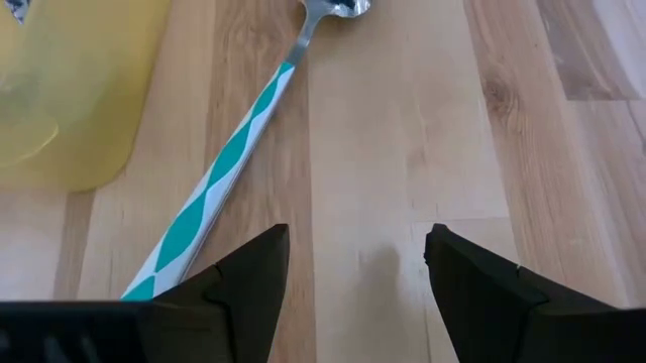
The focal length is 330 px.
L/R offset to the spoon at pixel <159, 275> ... 0.071 m left.
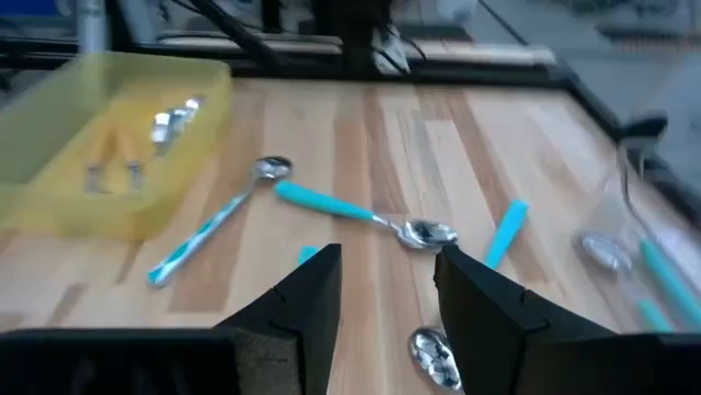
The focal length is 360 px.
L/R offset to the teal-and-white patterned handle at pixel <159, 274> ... 0.178 m left.
